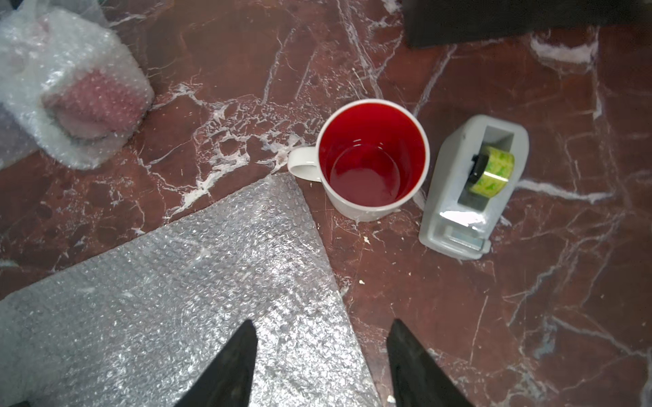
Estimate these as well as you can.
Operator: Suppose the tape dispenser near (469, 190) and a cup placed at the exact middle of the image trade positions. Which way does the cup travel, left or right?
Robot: Right
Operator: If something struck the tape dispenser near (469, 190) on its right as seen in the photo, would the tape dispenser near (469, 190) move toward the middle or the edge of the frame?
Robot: The middle
